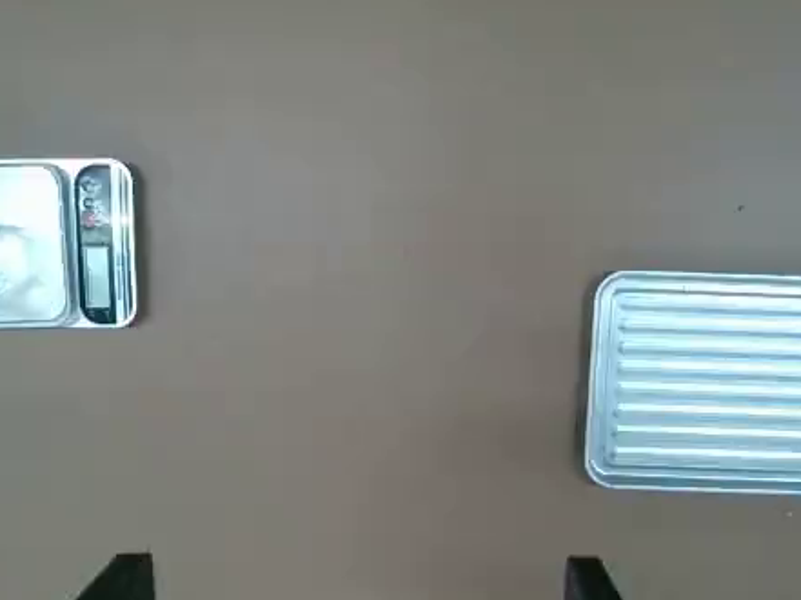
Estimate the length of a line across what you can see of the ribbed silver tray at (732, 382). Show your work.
Real size ≈ 19.6 cm
Edge pixels: (730, 489), (738, 275)
Size in pixels = √((738 − 730)² + (489 − 275)²) = 214 px
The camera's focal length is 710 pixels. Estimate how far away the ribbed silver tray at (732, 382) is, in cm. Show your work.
Depth = focal length × real size ÷ size in pixels = 710 × 19.6 ÷ 214 = 65.0 cm
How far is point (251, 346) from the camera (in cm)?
64.5
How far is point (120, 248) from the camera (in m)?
0.622
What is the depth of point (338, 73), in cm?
61.6
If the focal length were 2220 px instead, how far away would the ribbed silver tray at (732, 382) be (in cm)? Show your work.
Depth = focal length × real size ÷ size in pixels = 2220 × 19.6 ÷ 214 = 203.3 cm
